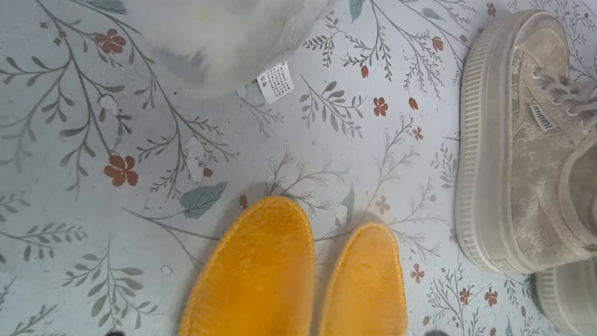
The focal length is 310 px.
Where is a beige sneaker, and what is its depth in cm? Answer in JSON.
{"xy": [539, 147], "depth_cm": 24.5}
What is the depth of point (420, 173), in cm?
26.5
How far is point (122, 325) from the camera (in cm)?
16.6
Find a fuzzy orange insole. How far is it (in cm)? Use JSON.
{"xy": [245, 323], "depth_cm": 17.8}
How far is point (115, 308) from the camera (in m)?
0.166
